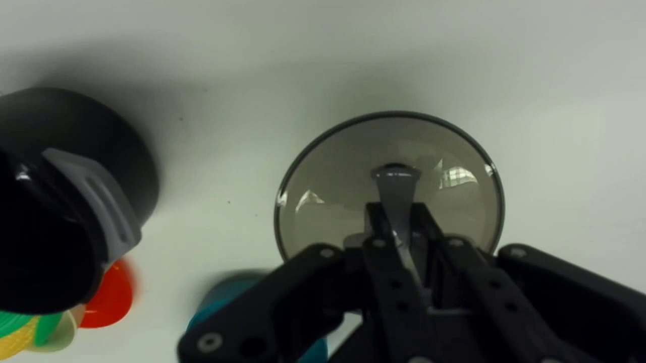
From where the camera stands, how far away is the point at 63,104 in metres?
0.21

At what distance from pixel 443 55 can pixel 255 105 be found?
0.383ft

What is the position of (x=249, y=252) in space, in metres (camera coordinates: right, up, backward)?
(-0.058, -0.053, -0.285)

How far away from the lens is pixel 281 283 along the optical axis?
10.5 centimetres

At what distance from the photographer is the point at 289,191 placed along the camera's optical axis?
0.18 metres

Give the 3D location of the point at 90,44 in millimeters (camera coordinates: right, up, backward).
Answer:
(-139, 82, -220)

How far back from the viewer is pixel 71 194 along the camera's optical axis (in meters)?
0.17

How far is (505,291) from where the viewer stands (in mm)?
95

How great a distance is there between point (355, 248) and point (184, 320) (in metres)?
0.25

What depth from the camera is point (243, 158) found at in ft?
0.82

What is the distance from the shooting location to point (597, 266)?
0.918 feet

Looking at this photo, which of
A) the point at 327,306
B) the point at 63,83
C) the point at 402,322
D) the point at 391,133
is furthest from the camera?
the point at 63,83

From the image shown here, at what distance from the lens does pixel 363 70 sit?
0.22 m

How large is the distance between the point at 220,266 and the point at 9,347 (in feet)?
0.50

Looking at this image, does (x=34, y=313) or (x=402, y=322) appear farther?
(x=34, y=313)

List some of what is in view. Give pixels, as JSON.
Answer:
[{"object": "transparent lid", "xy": [338, 186]}]

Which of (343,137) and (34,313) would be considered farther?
(34,313)

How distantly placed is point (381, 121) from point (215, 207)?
15.2 cm
